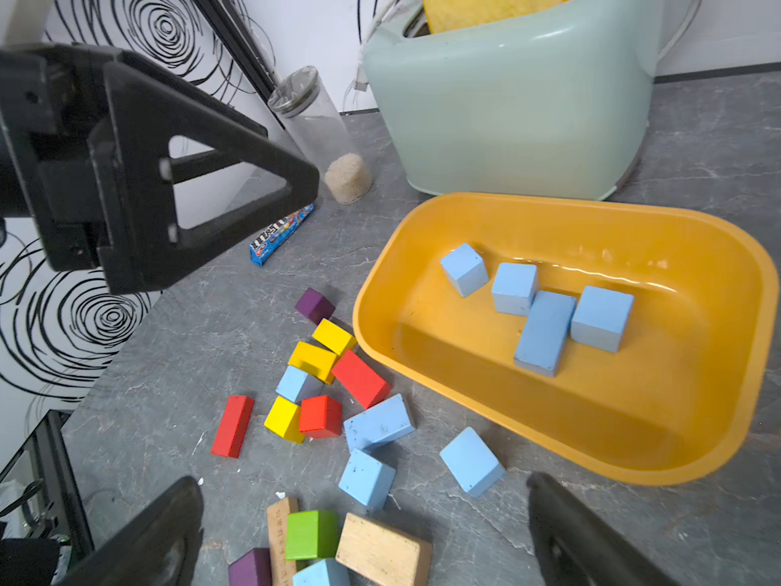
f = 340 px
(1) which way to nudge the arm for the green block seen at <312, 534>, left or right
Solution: Left.
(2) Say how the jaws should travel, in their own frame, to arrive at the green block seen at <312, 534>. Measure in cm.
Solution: 4.0 cm left; 17.7 cm down; 9.2 cm forward.
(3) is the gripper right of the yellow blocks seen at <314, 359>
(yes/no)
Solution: Yes.
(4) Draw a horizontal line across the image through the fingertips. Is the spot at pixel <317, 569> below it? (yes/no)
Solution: Yes.
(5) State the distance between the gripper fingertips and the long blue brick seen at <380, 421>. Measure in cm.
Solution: 20.4 cm.
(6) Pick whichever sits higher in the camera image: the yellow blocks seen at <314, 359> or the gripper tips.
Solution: The yellow blocks seen at <314, 359>.
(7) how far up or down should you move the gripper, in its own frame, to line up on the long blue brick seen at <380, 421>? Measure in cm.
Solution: 13.2 cm down.
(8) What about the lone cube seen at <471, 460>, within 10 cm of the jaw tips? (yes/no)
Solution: No.
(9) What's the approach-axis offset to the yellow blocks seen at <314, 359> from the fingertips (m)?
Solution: 0.235 m.
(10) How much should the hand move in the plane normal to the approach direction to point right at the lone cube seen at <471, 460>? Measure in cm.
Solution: 7.3 cm right; 10.8 cm down.
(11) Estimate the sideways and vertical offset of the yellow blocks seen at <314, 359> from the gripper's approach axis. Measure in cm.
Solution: 5.6 cm left; 12.9 cm down.
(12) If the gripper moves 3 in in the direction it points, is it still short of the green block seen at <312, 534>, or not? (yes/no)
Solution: Yes.
